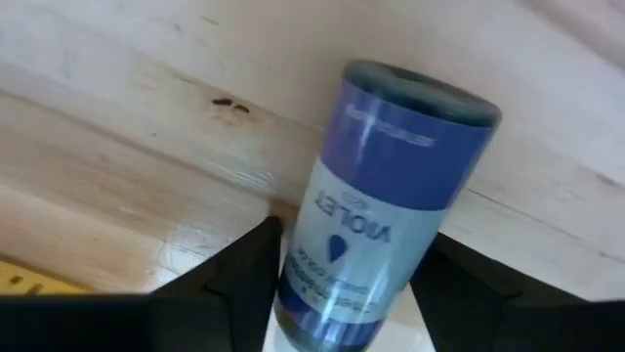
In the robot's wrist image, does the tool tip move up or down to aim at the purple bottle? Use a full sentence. From the wrist cam's viewpoint, getting the tool on the purple bottle means going up.
